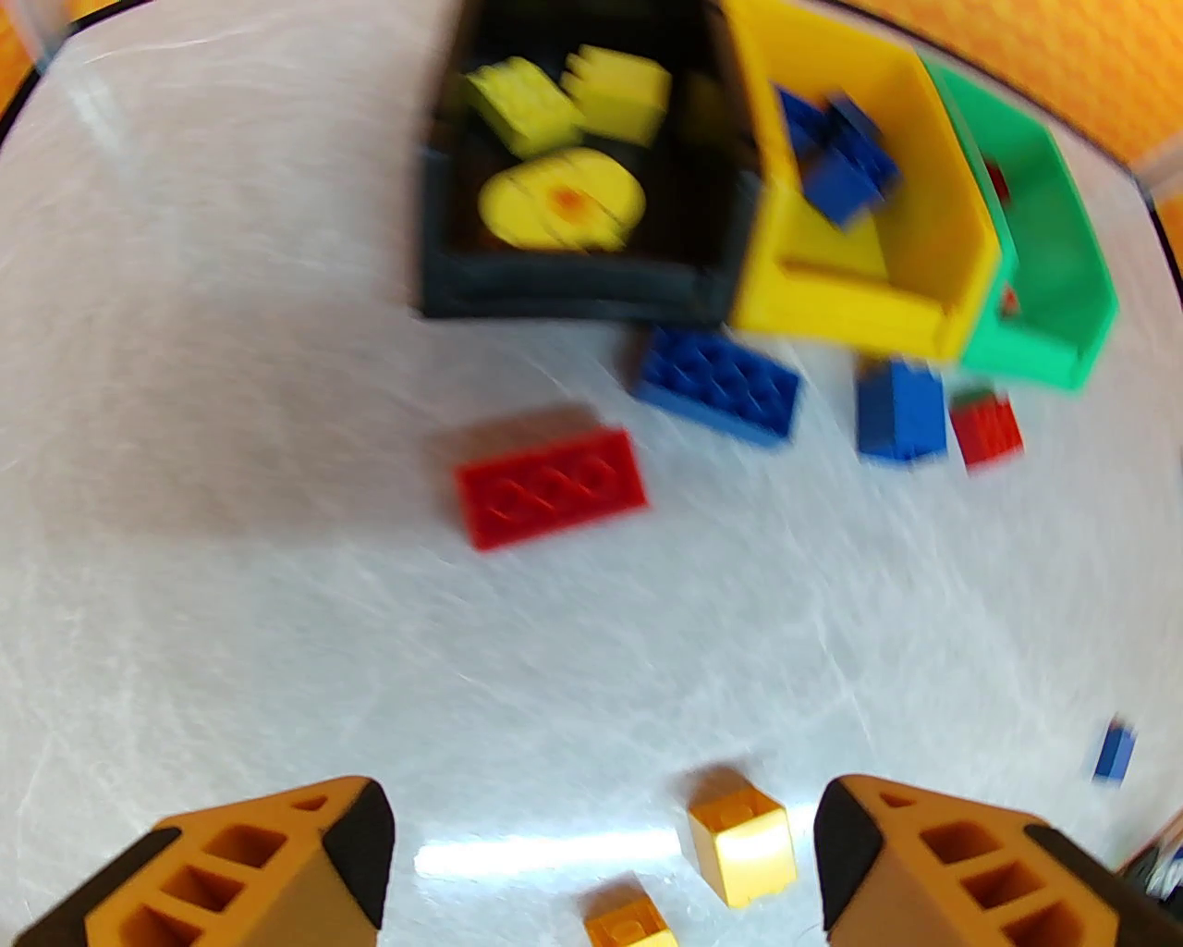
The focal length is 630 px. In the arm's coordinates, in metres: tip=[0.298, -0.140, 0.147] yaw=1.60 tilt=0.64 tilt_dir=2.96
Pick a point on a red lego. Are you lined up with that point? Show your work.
Red lego: pixel (552, 488)
Where the gripper would land if lowered vertically: (497, 671)
Gap right in the image ≈ 0.018 m
Gap up in the image ≈ 0.068 m
Image right, in the arm's axes = (cos(yaw), sin(yaw)) = (cos(1.60), sin(1.60)) = (-0.029, 1.000)
Image up, in the arm's axes = (-sin(yaw), cos(yaw)) = (-1.000, -0.029)
Move = gap right × image right + gap up × image up = 0.018 × (-0.029, 1.000) + 0.068 × (-1.000, -0.029) = (-0.069, 0.016) m
Target = tip + move = (0.298, -0.140) + (-0.069, 0.016) = (0.229, -0.124) m
Length of the move = √((-0.069)² + 0.016²) = 0.071 m
Lined up (within 0.02 m)? 0.071 ≥ 0.02, so no
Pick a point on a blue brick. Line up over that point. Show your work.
Blue brick: pixel (696, 376)
Where the gripper would land if lowered vertically: (497, 671)
Gap right in the image ≈ 0.073 m
Gap up in the image ≈ 0.112 m
Image right, in the arm's axes = (cos(yaw), sin(yaw)) = (cos(1.60), sin(1.60)) = (-0.029, 1.000)
Image up, in the arm's axes = (-sin(yaw), cos(yaw)) = (-1.000, -0.029)
Move = gap right × image right + gap up × image up = 0.073 × (-0.029, 1.000) + 0.112 × (-1.000, -0.029) = (-0.114, 0.070) m
Target = tip + move = (0.298, -0.140) + (-0.114, 0.070) = (0.184, -0.070) m
Length of the move = √((-0.114)² + 0.070²) = 0.134 m
Lined up already (within 0.02 m)? 0.134 ≥ 0.02, so no
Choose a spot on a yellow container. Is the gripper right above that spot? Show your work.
Yellow container: pixel (860, 297)
Where the gripper would land if lowered vertically: (497, 671)
Gap right in the image ≈ 0.140 m
Gap up in the image ≈ 0.147 m
Image right, in the arm's axes = (cos(yaw), sin(yaw)) = (cos(1.60), sin(1.60)) = (-0.029, 1.000)
Image up, in the arm's axes = (-sin(yaw), cos(yaw)) = (-1.000, -0.029)
Move = gap right × image right + gap up × image up = 0.140 × (-0.029, 1.000) + 0.147 × (-1.000, -0.029) = (-0.151, 0.136) m
Target = tip + move = (0.298, -0.140) + (-0.151, 0.136) = (0.147, -0.004) m
Length of the move = √((-0.151)² + 0.136²) = 0.203 m
Lined up (within 0.02 m)? 0.203 ≥ 0.02, so no
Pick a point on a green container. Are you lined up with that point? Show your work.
Green container: pixel (1057, 274)
Where the gripper would land if lowered vertically: (497, 671)
Gap right in the image ≈ 0.316 m
Gap up in the image ≈ 0.204 m
Image right, in the arm's axes = (cos(yaw), sin(yaw)) = (cos(1.60), sin(1.60)) = (-0.029, 1.000)
Image up, in the arm's axes = (-sin(yaw), cos(yaw)) = (-1.000, -0.029)
Move = gap right × image right + gap up × image up = 0.316 × (-0.029, 1.000) + 0.204 × (-1.000, -0.029) = (-0.213, 0.310) m
Target = tip + move = (0.298, -0.140) + (-0.213, 0.310) = (0.085, 0.170) m
Length of the move = √((-0.213)² + 0.310²) = 0.376 m
Lined up (within 0.02 m)? 0.376 ≥ 0.02, so no
